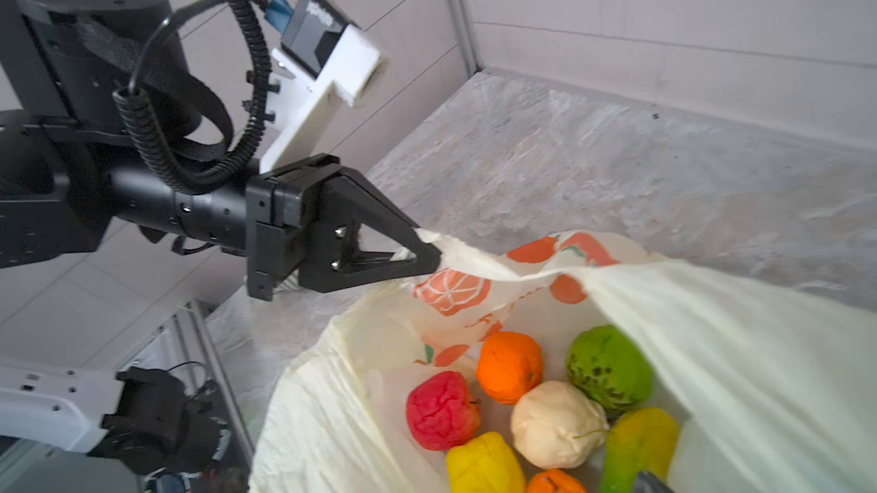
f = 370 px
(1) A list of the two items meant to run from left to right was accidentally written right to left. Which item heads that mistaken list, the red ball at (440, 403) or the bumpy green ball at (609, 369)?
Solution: The bumpy green ball
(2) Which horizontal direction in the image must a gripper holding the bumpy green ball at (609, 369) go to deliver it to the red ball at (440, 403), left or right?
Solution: Left
